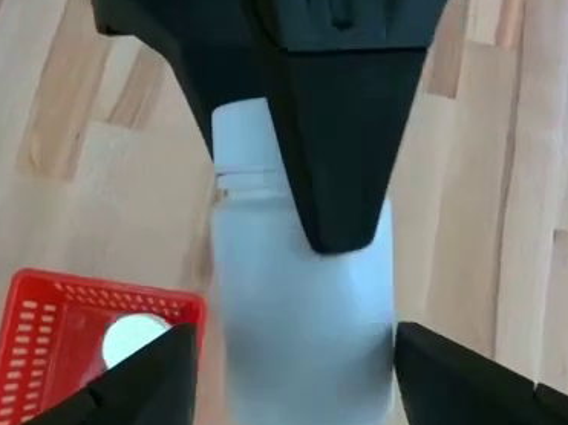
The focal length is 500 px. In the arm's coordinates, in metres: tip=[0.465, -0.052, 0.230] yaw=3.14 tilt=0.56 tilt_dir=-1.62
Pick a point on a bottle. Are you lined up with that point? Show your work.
Bottle: pixel (300, 323)
Going straight down, the gripper lands at: (308, 347)
Gap right in the picture ≈ -0.002 m
Gap up in the picture ≈ 0.005 m
Picture right, in the arm's axes = (cos(yaw), sin(yaw)) = (cos(3.14), sin(3.14)) = (-1.000, 0.002)
Picture up, in the arm's axes = (-sin(yaw), cos(yaw)) = (-0.002, -1.000)
Move = gap right × picture right + gap up × picture up = -0.002 × (-1.000, 0.002) + 0.005 × (-0.002, -1.000) = (0.002, -0.005) m
New position = tip + move = (0.465, -0.052) + (0.002, -0.005) = (0.467, -0.057) m
Length of the move = √(0.002² + (-0.005)²) = 0.005 m
Lined up (within 0.02 m)? 0.005 < 0.02, so yes
